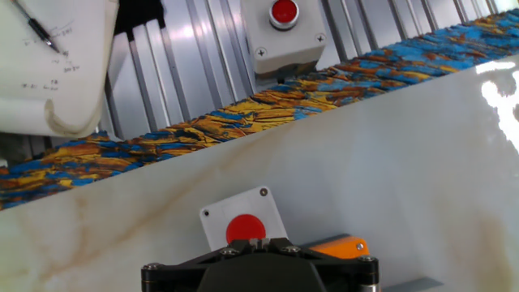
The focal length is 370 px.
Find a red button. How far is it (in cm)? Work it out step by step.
Pixel: (246, 228)
Endpoints: (227, 230), (263, 225)
Apparent span = √((263 − 227)² + (230 − 225)²) = 36 px
Actual span ≈ 3.1 cm
Depth = focal length × actual span ÷ apparent span = 370 × 3.1 ÷ 36 = 31.9 cm
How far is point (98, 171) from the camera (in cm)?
42.2
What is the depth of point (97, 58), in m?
0.431
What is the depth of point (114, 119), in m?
0.432
